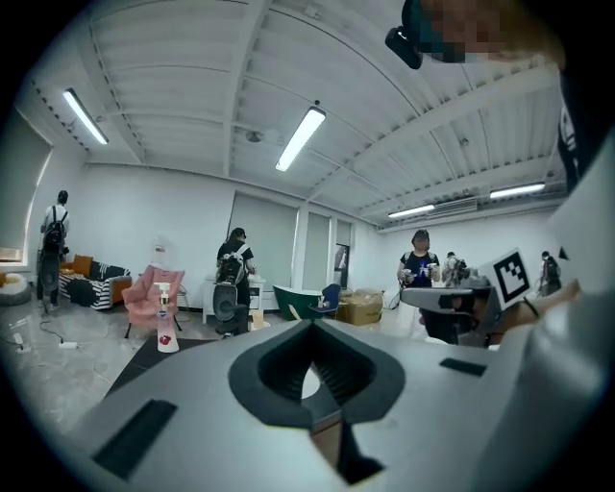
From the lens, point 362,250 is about 4.541 meters away.
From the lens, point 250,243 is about 3.030 meters away.
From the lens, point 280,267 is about 3.335 meters away.
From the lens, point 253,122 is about 1.525 meters away.
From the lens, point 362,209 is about 4.032 meters away.
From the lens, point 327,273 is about 3.841 meters away.
